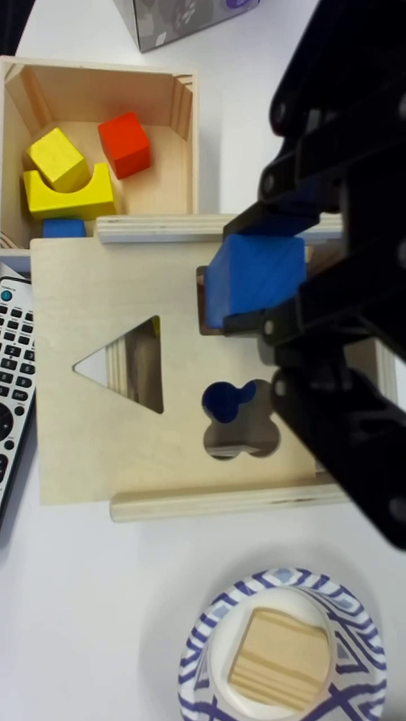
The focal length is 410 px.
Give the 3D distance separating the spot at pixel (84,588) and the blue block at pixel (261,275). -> They're about 28.2 cm apart.
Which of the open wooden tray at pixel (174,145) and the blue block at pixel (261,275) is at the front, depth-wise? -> The blue block is nearer.
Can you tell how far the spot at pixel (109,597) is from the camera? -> The camera is 31.3 cm from the spot at pixel (109,597).
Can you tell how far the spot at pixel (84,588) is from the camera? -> The depth is 31.1 cm.
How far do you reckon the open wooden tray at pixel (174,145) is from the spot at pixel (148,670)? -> approx 40.8 cm
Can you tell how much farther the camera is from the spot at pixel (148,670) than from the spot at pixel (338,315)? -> Depth difference is 22.4 cm.
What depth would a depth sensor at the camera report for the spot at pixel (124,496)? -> 19.1 cm from the camera.
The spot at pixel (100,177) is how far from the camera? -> 29.7 cm or so.
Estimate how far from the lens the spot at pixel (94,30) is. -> 33.2 cm or so.
